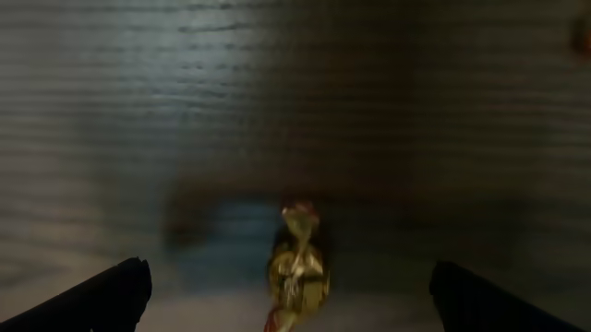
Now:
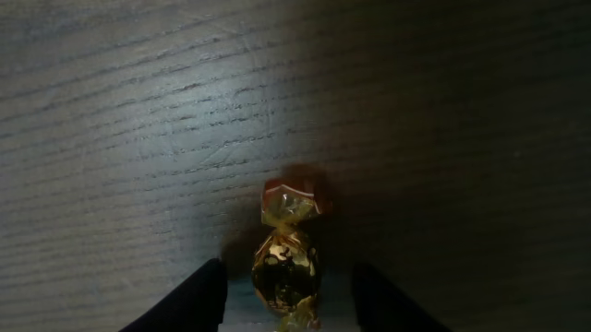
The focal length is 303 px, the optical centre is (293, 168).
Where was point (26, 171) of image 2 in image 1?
out of view
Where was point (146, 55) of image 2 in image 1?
out of view
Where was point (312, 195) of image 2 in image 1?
moved
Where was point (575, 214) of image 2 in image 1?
out of view
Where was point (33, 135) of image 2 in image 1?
out of view
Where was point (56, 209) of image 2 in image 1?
out of view
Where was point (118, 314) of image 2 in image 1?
out of view
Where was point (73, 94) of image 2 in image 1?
out of view
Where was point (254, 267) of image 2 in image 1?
on the gripper
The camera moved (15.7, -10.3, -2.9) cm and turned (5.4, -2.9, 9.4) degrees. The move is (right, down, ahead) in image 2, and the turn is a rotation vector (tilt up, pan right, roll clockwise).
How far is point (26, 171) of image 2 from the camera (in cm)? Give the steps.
In image 1: out of view, so can't triangulate
Depth by eye ~ 9.1 cm
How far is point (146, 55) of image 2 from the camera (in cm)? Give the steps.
In image 1: out of view, so can't triangulate
Depth by eye ~ 8.1 cm
